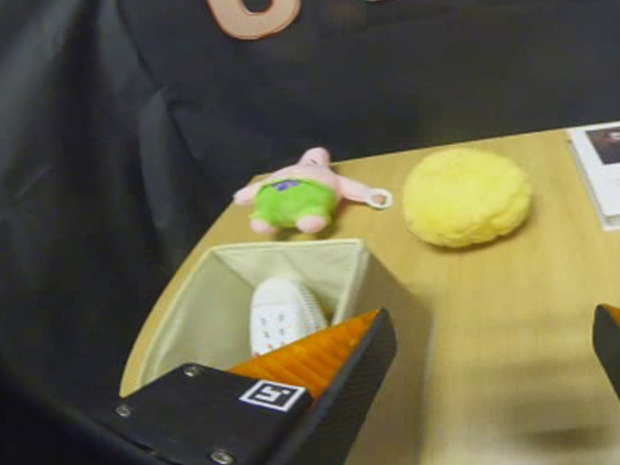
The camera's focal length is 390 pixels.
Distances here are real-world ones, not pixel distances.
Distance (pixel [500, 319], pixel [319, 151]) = 48.2 cm
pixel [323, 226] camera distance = 57.7 cm
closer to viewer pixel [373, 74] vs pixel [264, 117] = Pixel [373, 74]
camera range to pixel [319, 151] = 70.6 cm
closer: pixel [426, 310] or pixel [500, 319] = Pixel [500, 319]
